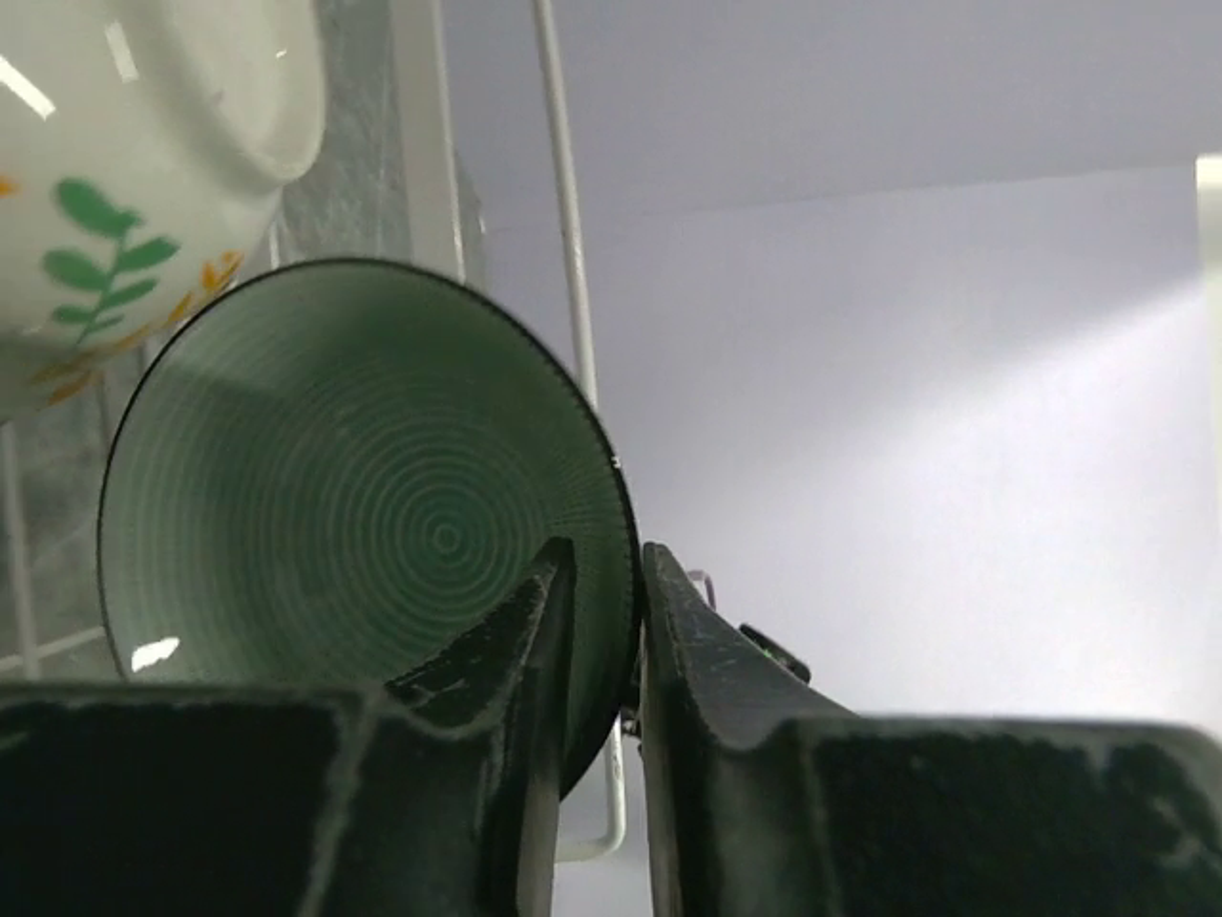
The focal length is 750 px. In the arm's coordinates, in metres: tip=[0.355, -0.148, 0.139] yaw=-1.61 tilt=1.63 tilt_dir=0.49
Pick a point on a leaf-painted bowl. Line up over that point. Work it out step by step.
Leaf-painted bowl: at (159, 123)
Going straight down, the gripper lands at: (170, 599)
Gap right in the picture ≈ -0.084 m
Gap up in the picture ≈ -0.029 m, ignoring height (the point only appears above the landing spot because of the viewpoint)
Picture right, in the arm's axes = (cos(yaw), sin(yaw)) = (cos(-1.61), sin(-1.61)) = (-0.039, -0.999)
Picture up, in the arm's axes = (-sin(yaw), cos(yaw)) = (0.999, -0.039)
Move = gap right · picture right + gap up · picture up = -0.084 · (-0.039, -0.999) + (-0.029) · (0.999, -0.039) = (-0.026, 0.085) m
Goal = tip + move = (0.355, -0.148) + (-0.026, 0.085) = (0.329, -0.063) m
Distance to move = √((-0.026)² + 0.085²) = 0.089 m
Lined up before moving (within 0.02 m)? 0.089 ≥ 0.02, so no
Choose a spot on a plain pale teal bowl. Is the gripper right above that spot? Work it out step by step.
Plain pale teal bowl: at (350, 453)
Going straight down, the gripper lands at: (170, 599)
Gap right in the picture ≈ -0.021 m, ignoring height (the point only appears right of the landing spot because of the viewpoint)
Gap up in the picture ≈ 0.023 m
Picture right, in the arm's axes = (cos(yaw), sin(yaw)) = (cos(-1.61), sin(-1.61)) = (-0.039, -0.999)
Picture up, in the arm's axes = (-sin(yaw), cos(yaw)) = (0.999, -0.039)
Move = gap right · picture right + gap up · picture up = -0.021 · (-0.039, -0.999) + 0.023 · (0.999, -0.039) = (0.024, 0.020) m
Goal = tip + move = (0.355, -0.148) + (0.024, 0.020) = (0.379, -0.128) m
Distance to move = √(0.024² + 0.020²) = 0.031 m
Lined up (within 0.02 m)? 0.031 ≥ 0.02, so no
